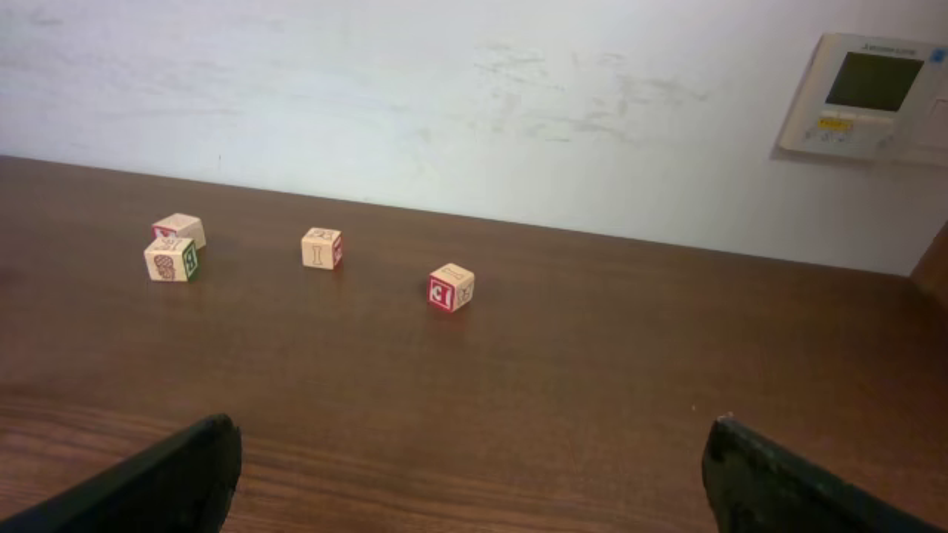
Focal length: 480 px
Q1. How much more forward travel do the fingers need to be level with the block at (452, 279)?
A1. 31.3 cm

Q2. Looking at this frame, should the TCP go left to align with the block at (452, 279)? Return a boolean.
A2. True

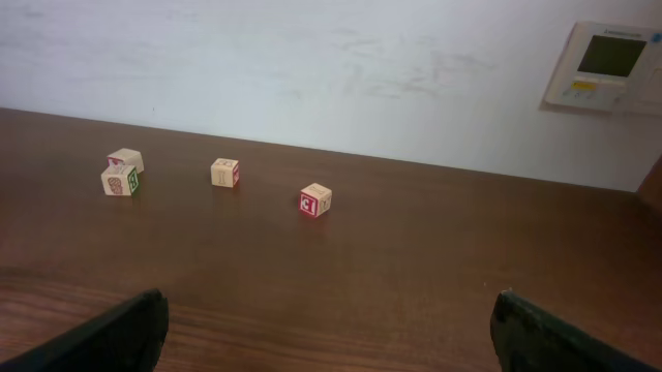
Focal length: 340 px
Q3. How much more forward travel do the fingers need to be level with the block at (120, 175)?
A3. 31.0 cm

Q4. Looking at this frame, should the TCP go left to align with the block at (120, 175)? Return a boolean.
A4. True

